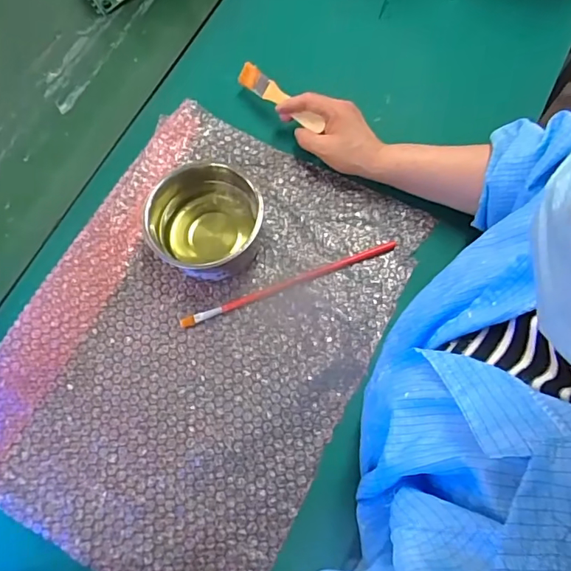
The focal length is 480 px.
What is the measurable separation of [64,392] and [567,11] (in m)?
0.767

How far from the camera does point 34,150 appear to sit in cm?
61.3

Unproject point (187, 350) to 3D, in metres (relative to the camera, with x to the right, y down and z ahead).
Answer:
(-0.106, 0.069, 0.521)

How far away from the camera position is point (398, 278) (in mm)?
533

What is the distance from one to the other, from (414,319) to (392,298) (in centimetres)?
13.9

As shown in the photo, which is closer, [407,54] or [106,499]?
[106,499]

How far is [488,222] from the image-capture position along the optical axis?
48.1 centimetres

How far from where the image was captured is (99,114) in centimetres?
63.1

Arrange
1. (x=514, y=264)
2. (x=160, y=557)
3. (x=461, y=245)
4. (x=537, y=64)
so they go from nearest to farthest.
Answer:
(x=514, y=264), (x=160, y=557), (x=461, y=245), (x=537, y=64)

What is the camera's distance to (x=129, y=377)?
51.5 cm

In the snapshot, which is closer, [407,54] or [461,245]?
[461,245]

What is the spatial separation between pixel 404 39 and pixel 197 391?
1.729ft

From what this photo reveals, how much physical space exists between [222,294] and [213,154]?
176 mm

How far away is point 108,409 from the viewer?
50.5 cm

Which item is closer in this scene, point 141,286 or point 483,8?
point 141,286

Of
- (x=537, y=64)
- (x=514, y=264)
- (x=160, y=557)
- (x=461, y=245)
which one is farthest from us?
(x=537, y=64)

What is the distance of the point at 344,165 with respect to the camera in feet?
1.781

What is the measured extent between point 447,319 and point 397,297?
18.4cm

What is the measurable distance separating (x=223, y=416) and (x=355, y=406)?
0.135 meters

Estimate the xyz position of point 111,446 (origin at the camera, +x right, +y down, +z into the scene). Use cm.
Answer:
(-17.8, 16.4, 49.3)

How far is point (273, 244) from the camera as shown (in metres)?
0.554

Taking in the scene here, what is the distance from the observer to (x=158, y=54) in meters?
0.655

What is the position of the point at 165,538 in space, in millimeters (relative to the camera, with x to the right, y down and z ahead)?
(-115, 242, 463)
